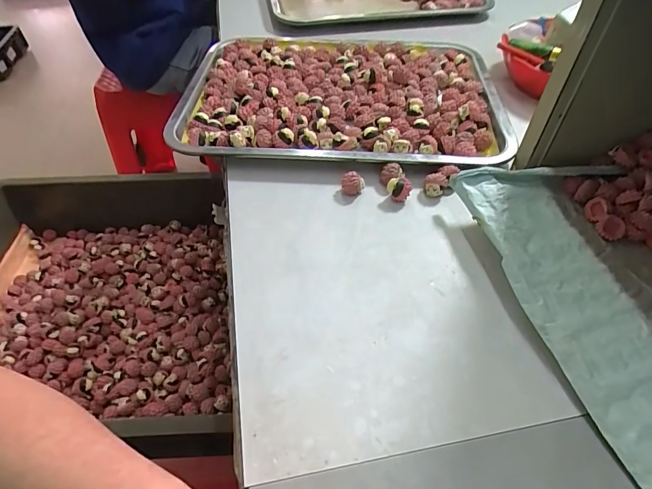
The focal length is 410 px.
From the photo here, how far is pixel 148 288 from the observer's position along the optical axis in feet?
2.069

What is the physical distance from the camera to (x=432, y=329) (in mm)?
289

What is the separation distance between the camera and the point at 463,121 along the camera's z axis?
16.69 inches

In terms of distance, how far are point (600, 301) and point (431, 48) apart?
0.407 m

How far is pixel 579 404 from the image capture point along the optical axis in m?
0.251

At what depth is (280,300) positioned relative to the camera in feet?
1.001

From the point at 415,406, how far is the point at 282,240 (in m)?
0.169

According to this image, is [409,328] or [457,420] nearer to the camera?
[457,420]

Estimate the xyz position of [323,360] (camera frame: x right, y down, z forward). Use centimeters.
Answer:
(-0.2, 7.8, 27.6)

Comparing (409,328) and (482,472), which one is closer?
(482,472)

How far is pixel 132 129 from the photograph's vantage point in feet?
3.882

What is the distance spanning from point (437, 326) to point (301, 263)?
11.7 centimetres

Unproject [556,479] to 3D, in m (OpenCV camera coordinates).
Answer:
(0.128, 0.131, 0.227)

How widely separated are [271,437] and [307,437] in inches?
0.84

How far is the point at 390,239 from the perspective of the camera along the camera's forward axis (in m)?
0.345

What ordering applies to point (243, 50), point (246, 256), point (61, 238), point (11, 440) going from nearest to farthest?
point (11, 440) → point (246, 256) → point (243, 50) → point (61, 238)

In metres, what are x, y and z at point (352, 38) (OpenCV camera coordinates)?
(0.039, -0.308, 0.609)

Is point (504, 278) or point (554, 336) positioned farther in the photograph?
point (504, 278)

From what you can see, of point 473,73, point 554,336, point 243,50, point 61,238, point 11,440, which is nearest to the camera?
point 11,440

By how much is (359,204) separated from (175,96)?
0.829 metres

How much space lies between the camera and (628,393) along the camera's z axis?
0.244 meters

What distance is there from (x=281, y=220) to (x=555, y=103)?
0.815 ft

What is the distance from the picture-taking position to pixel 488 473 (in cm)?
22.8
